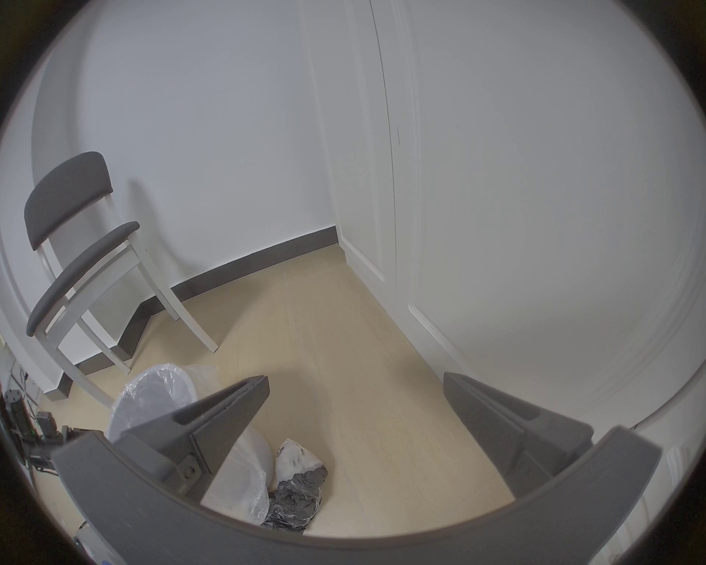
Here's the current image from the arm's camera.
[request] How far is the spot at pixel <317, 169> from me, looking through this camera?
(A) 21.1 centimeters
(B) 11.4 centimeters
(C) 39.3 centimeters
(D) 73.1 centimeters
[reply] D
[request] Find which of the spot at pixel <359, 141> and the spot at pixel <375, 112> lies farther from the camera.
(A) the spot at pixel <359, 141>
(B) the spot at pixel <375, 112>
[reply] A
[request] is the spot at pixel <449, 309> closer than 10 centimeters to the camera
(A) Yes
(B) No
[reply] B
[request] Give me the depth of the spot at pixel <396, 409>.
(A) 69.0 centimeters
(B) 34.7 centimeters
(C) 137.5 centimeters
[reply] B
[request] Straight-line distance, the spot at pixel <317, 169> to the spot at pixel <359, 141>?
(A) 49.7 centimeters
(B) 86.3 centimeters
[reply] A
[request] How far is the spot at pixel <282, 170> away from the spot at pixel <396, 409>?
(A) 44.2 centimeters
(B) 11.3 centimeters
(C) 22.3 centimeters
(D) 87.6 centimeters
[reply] D
